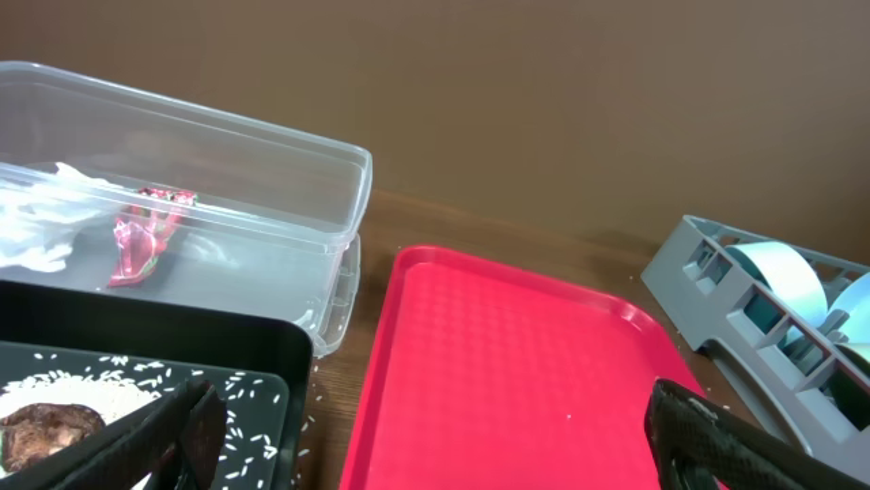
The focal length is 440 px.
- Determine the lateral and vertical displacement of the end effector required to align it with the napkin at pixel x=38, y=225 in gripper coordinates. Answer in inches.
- 10.8 inches to the left, 1.9 inches down
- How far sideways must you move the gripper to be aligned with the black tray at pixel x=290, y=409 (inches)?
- 3.6 inches to the left
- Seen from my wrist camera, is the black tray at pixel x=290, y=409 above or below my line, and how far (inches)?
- 5.6 inches down
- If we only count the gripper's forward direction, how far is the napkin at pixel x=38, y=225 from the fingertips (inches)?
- 8.1 inches
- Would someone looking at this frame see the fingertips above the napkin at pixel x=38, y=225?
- no
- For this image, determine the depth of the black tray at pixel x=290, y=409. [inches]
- 11.0 inches
